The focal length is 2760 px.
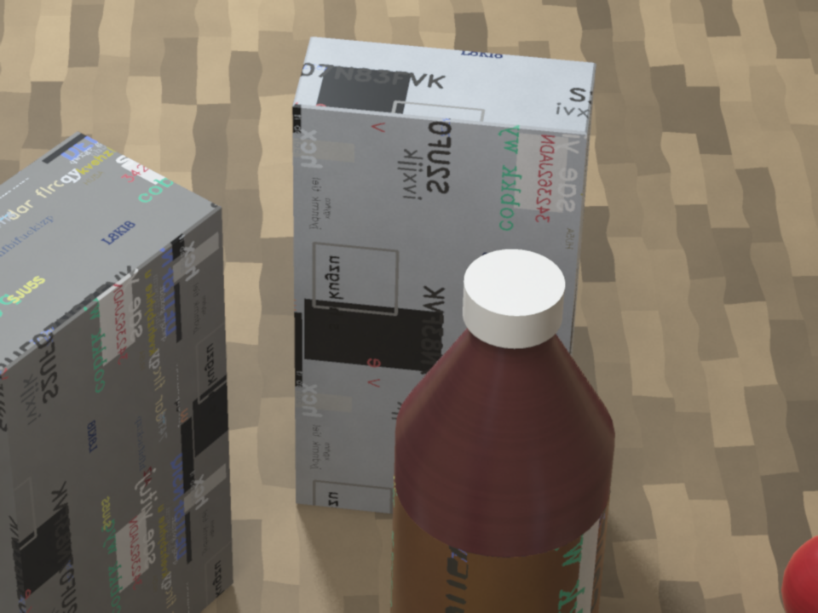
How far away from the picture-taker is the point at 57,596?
0.906m

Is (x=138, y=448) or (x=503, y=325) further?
(x=138, y=448)

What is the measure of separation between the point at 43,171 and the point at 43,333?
0.078 m

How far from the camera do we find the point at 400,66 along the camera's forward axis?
92.6cm

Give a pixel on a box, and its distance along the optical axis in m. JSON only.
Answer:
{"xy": [411, 228], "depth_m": 0.937}

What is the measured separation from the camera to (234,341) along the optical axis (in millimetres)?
1101

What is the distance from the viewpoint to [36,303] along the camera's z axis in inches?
33.36

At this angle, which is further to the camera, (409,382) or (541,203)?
(409,382)

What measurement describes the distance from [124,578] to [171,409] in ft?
0.214

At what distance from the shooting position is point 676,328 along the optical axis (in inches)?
43.80

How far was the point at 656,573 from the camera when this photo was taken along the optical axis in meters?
1.012

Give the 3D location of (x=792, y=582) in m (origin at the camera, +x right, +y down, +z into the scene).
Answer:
(0.135, 0.097, 0.969)

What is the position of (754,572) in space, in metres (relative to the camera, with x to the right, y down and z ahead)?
(0.127, 0.098, 1.013)

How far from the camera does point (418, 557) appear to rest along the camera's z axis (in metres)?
0.866

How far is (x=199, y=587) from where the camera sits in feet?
3.225

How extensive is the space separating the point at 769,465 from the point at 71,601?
28.9cm

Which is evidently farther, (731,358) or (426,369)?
(731,358)

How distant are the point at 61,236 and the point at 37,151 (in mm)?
325
